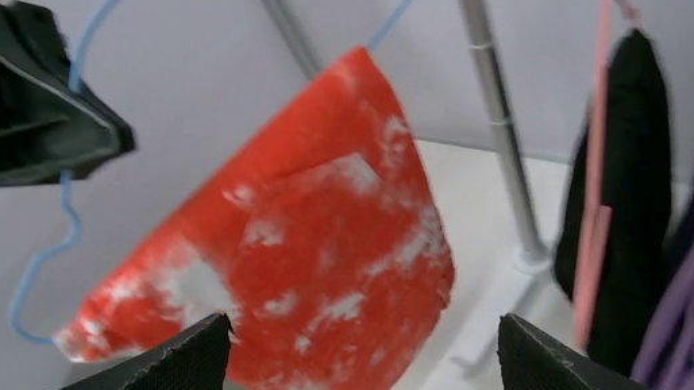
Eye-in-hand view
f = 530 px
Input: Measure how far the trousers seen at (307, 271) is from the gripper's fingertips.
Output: approx. 22.6 centimetres
